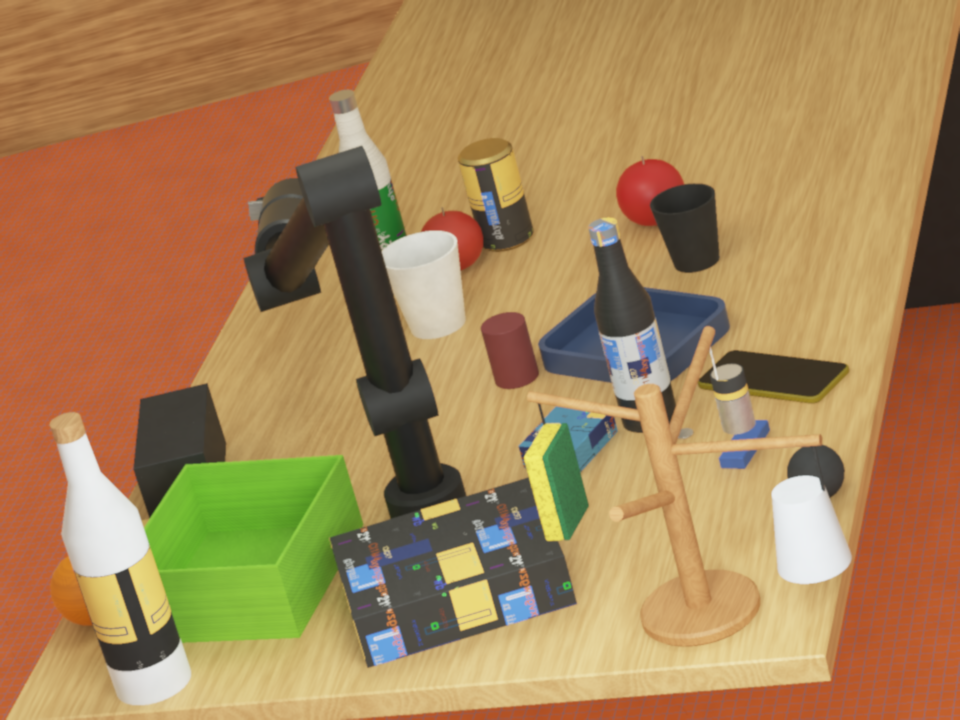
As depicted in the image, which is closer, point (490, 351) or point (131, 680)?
point (131, 680)

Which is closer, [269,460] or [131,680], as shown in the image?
[131,680]

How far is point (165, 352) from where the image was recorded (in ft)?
17.699

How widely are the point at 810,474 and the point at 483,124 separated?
118.1cm

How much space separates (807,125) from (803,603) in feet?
3.526

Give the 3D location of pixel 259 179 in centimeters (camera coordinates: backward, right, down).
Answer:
(-593.4, -39.6, -32.4)

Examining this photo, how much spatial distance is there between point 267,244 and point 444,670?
65.5cm

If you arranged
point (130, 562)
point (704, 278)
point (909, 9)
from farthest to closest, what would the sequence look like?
point (909, 9)
point (704, 278)
point (130, 562)

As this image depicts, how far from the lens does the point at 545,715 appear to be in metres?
4.191

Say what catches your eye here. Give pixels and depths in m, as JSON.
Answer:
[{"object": "phone", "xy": [783, 375], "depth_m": 3.470}, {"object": "bottle", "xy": [627, 324], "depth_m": 3.391}]

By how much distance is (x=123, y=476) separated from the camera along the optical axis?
16.550 ft

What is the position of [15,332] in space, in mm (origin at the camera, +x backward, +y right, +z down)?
(-5604, -788, -47)

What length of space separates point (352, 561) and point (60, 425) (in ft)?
1.093

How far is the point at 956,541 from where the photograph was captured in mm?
4321

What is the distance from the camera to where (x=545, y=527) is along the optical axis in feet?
10.019

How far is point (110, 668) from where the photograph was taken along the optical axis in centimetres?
320.9

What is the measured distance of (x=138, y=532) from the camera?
124.06 inches

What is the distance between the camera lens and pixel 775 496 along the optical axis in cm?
300.6
